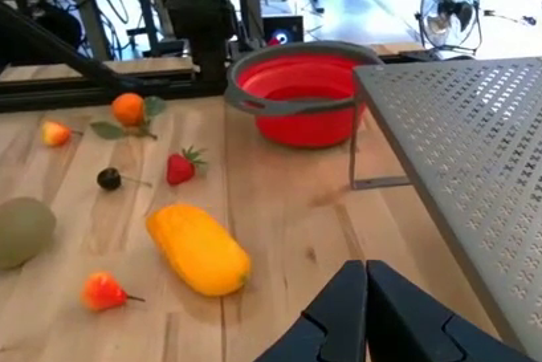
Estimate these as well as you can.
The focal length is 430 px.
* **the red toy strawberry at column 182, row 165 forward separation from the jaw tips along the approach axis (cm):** 36.7
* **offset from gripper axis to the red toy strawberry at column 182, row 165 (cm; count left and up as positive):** +17.6, -6.4
